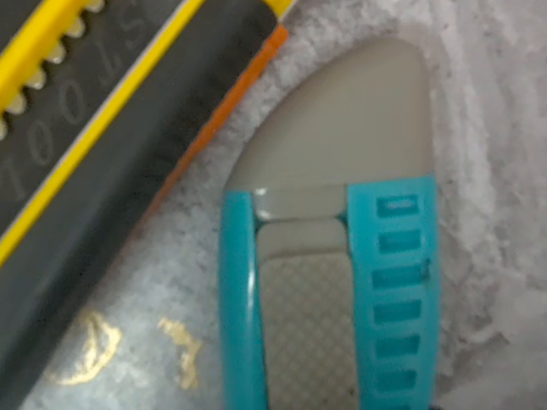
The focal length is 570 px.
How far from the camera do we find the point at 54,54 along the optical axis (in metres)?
0.08

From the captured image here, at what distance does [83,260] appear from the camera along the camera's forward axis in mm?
79

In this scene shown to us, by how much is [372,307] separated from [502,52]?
46 mm

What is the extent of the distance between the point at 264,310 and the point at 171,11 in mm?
41

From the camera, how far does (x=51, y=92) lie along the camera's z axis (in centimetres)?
8.1

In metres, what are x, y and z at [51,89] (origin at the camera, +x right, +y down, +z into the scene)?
(-0.031, -0.016, 0.081)

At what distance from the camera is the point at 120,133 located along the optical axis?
75mm

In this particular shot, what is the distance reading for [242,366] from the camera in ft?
0.28

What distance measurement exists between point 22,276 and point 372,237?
0.05 meters

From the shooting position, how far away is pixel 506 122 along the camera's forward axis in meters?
0.09

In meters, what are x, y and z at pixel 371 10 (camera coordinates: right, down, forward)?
(0.016, -0.031, 0.092)

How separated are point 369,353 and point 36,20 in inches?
2.48

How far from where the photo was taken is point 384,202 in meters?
0.08

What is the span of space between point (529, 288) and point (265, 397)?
48 mm

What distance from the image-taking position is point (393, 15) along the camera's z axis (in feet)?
0.30

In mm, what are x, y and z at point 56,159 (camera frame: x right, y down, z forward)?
(-30, -6, 80)

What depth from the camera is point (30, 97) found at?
82mm

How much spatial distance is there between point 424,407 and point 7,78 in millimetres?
73
